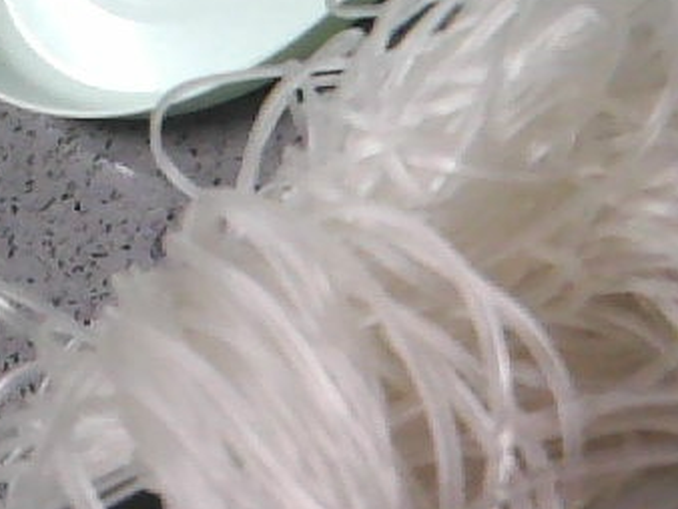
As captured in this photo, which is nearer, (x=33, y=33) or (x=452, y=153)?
(x=452, y=153)

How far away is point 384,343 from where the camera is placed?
97 mm

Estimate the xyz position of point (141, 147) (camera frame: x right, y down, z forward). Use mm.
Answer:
(-52, -28, 270)

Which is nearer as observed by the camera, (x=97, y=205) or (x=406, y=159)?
(x=406, y=159)

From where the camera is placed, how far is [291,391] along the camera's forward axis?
0.307 ft

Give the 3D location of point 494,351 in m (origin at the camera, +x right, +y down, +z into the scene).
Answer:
(0.015, 0.010, 0.096)

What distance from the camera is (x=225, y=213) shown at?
106 millimetres

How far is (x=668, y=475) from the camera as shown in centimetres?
9.5

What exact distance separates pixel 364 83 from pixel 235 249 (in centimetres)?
3.3

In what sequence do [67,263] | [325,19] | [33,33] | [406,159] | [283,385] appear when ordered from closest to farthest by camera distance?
[283,385]
[406,159]
[325,19]
[67,263]
[33,33]

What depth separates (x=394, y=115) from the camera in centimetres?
11.7

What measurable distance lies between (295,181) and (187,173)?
0.150 meters

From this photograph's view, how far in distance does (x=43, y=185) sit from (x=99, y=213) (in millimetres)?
22

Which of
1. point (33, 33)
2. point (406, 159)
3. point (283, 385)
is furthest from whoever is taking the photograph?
point (33, 33)

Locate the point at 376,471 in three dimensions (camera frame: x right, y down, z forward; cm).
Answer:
(0.3, 2.0, 9.0)

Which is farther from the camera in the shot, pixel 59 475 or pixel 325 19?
pixel 325 19

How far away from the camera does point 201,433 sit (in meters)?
0.093

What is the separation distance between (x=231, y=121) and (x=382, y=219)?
0.158 meters

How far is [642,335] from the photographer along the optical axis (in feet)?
0.369

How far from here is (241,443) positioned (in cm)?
9.2

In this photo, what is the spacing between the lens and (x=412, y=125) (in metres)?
0.116

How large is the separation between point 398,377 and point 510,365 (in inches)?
0.44
